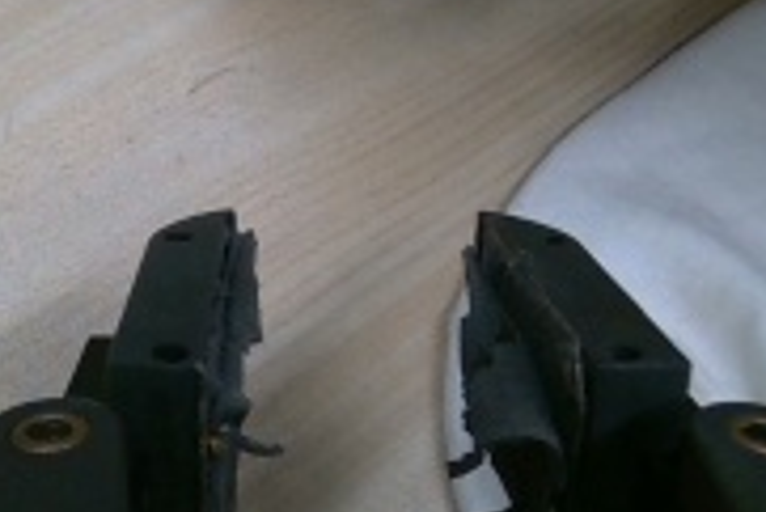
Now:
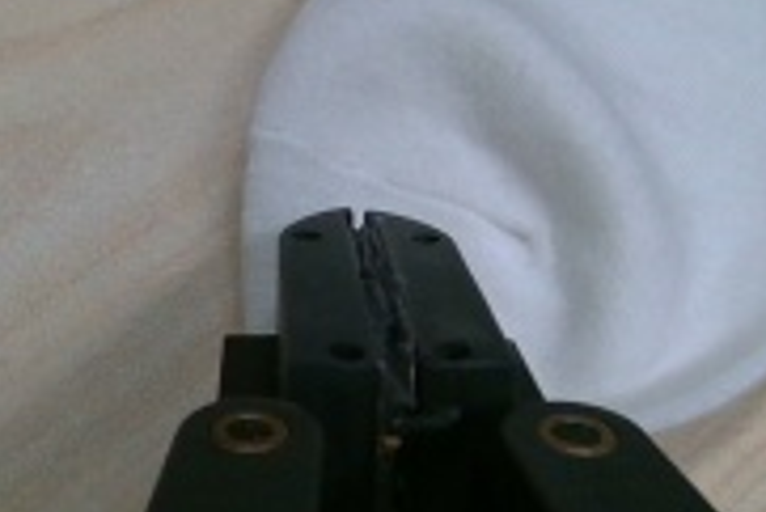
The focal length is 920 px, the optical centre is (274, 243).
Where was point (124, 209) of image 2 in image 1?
out of view
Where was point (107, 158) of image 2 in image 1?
out of view
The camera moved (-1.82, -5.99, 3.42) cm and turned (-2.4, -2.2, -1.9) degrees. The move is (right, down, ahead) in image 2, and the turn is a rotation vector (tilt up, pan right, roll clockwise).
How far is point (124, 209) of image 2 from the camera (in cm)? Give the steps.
Same point in image 1: out of view, so can't triangulate
Depth by eye ≈ 11.5 cm
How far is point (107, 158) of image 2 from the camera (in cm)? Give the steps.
Same point in image 1: out of view, so can't triangulate
Depth by eye ≈ 11.8 cm
